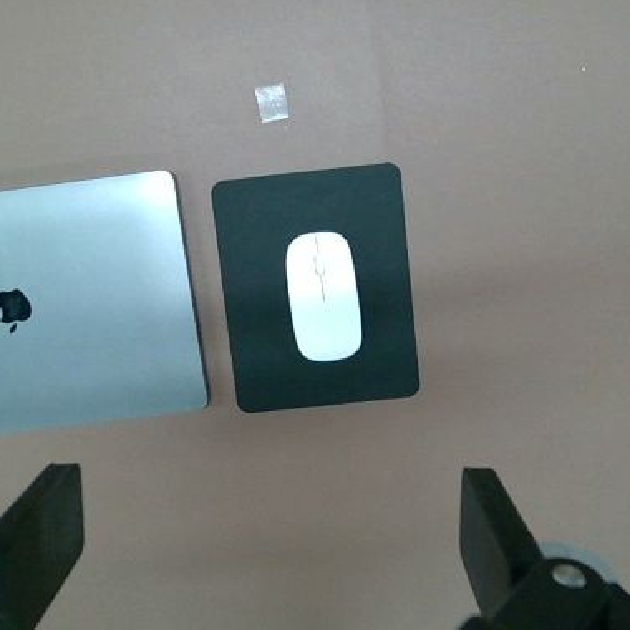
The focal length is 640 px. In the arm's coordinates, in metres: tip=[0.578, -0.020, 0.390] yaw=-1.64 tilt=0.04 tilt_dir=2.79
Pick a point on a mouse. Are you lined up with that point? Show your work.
Mouse: at (320, 272)
Going straight down, the gripper lands at: (307, 252)
Error right in the image: about 0.010 m
Error up in the image: about -0.018 m
Image right, in the arm's axes = (cos(yaw), sin(yaw)) = (cos(-1.64), sin(-1.64)) = (-0.069, -0.998)
Image up, in the arm's axes = (-sin(yaw), cos(yaw)) = (0.998, -0.069)
Move = error right * image right + error up * image up = 0.010 * (-0.069, -0.998) + (-0.018) * (0.998, -0.069) = (-0.019, -0.009) m
New position = tip + move = (0.578, -0.020) + (-0.019, -0.009) = (0.559, -0.029) m
Distance to move = sqrt((-0.019)^2 + (-0.009)^2) = 0.021 m
Lined up (within 0.02 m)? 0.021 >= 0.02, so no
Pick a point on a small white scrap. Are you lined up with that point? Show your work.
Small white scrap: at (272, 108)
Going straight down, the gripper lands at: (307, 252)
Error right in the image: about -0.028 m
Error up in the image: about 0.122 m
Image right, in the arm's axes = (cos(yaw), sin(yaw)) = (cos(-1.64), sin(-1.64)) = (-0.069, -0.998)
Image up, in the arm's axes = (-sin(yaw), cos(yaw)) = (0.998, -0.069)
Move = error right * image right + error up * image up = -0.028 * (-0.069, -0.998) + 0.122 * (0.998, -0.069) = (0.124, 0.020) m
New position = tip + move = (0.578, -0.020) + (0.124, 0.020) = (0.702, 0.000) m
Distance to move = sqrt(0.124^2 + 0.020^2) = 0.126 m
Lined up (within 0.02 m)? 0.126 >= 0.02, so no
